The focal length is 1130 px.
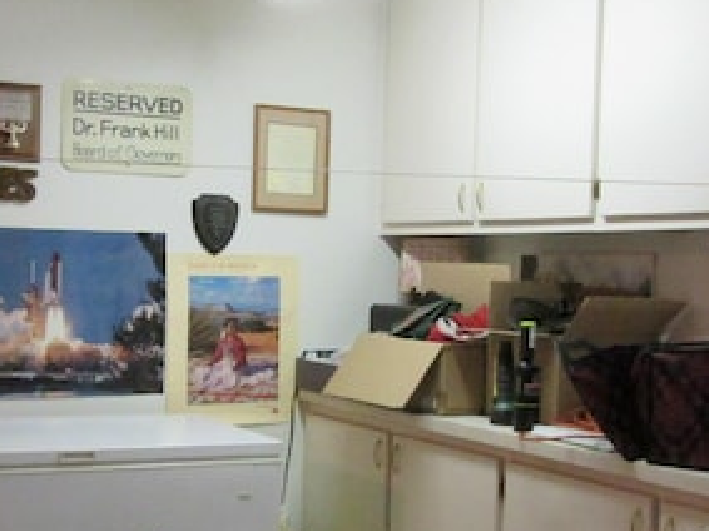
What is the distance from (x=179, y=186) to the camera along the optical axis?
380 cm

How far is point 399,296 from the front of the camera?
165 inches

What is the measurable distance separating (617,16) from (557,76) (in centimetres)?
26

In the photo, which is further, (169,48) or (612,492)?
(169,48)

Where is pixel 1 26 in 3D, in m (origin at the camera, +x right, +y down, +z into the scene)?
(-1.10, -0.74, 3.54)

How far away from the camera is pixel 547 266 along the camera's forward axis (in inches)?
147

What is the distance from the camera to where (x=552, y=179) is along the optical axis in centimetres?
334

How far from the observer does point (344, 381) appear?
3623 mm

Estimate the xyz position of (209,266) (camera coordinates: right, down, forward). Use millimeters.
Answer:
(-495, 6, 3845)

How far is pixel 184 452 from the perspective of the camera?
3.05m

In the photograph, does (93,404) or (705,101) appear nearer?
(705,101)

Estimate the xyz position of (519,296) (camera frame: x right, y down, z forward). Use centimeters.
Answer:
(48, 9, 332)

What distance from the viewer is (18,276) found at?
354cm

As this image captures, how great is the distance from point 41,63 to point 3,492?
4.70 feet

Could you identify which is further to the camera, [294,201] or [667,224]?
[294,201]

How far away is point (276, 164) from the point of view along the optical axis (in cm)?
397

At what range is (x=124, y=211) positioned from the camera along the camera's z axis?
3.71m

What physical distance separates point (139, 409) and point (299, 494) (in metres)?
0.69

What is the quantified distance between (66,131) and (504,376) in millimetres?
1592

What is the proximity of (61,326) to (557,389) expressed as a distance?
62.1 inches

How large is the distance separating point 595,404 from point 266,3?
198 cm

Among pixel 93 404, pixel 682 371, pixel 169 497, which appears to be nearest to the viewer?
pixel 682 371

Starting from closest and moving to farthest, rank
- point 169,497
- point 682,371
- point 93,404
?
point 682,371 → point 169,497 → point 93,404
